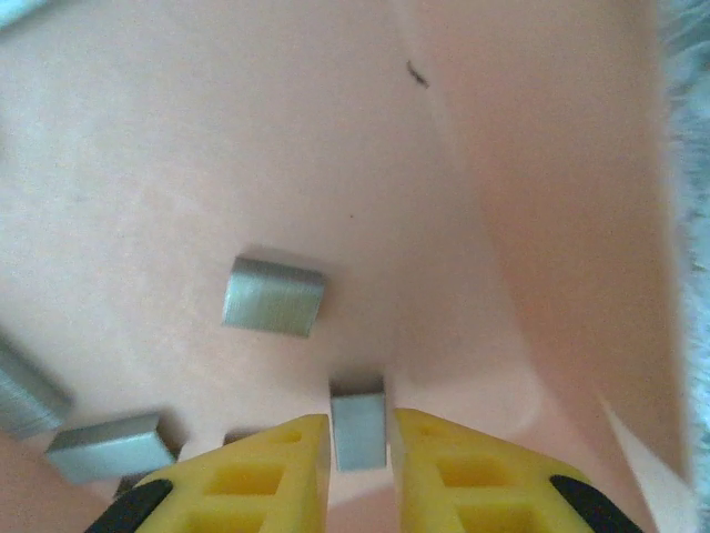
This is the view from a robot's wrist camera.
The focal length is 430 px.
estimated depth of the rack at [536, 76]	not in frame
